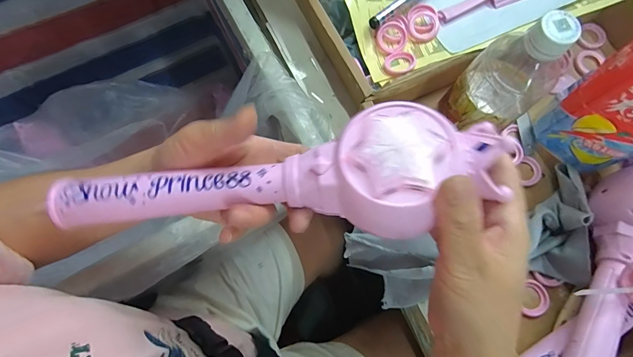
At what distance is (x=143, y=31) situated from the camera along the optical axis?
81.1 centimetres

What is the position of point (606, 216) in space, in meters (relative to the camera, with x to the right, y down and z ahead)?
(0.292, 0.038, 0.343)

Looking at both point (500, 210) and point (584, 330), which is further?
point (584, 330)

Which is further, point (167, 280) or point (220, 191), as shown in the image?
point (167, 280)

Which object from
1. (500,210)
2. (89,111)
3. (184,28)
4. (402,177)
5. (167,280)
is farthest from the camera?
(184,28)

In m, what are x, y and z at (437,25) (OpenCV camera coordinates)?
(0.150, -0.189, 0.422)

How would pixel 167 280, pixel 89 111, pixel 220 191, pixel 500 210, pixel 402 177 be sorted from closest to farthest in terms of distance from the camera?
pixel 402 177 < pixel 500 210 < pixel 220 191 < pixel 167 280 < pixel 89 111

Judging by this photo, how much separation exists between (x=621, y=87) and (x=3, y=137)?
43.75 inches

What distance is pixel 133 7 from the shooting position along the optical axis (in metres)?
0.763

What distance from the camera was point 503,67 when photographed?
349 millimetres

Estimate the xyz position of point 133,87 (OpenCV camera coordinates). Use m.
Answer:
(-0.414, -0.205, 0.770)

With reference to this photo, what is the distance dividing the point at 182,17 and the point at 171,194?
0.755 meters

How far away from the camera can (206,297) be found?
1.623ft

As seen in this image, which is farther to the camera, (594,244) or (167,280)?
(167,280)

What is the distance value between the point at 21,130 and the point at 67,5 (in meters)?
0.326

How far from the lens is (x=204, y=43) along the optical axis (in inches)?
36.19

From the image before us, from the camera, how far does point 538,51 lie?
0.861 ft

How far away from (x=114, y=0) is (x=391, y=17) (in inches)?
24.93

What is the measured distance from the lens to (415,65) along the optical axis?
0.405 metres

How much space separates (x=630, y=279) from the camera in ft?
0.986

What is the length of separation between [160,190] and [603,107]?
396mm

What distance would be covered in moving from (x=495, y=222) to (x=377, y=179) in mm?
83

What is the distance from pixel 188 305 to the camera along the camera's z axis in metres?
0.486
